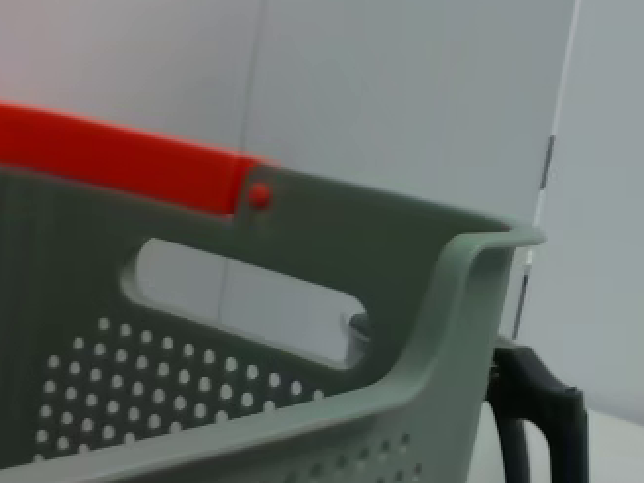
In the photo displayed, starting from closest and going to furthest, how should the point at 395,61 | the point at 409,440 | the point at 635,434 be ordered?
the point at 409,440 → the point at 395,61 → the point at 635,434

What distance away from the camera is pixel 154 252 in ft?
1.93

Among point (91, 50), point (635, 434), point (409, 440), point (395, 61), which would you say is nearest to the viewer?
point (409, 440)

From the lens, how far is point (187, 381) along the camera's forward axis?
0.44 meters

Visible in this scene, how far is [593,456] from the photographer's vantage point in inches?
31.79

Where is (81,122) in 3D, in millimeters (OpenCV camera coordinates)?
(-90, -45, 459)

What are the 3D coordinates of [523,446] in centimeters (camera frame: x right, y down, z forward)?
(9.0, 9.2, 53.0)

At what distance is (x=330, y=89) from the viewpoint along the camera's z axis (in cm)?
68.9

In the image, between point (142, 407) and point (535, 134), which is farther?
point (535, 134)

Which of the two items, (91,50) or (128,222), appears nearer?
(128,222)

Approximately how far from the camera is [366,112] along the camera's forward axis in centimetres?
72.5

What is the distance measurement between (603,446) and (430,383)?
567mm

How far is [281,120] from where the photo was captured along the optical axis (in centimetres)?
65.6

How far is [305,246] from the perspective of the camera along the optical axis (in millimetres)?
413

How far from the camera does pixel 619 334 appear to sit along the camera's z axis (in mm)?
926

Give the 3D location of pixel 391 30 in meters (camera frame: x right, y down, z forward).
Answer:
(0.042, -0.129, 0.730)

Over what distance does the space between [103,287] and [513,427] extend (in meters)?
0.19

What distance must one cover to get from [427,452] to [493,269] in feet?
0.17

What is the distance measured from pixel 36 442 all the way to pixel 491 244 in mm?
242

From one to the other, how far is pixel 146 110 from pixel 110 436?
0.17 m

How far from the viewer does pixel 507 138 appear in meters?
0.89

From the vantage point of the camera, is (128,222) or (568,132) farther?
(568,132)

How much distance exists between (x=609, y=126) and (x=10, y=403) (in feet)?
1.94
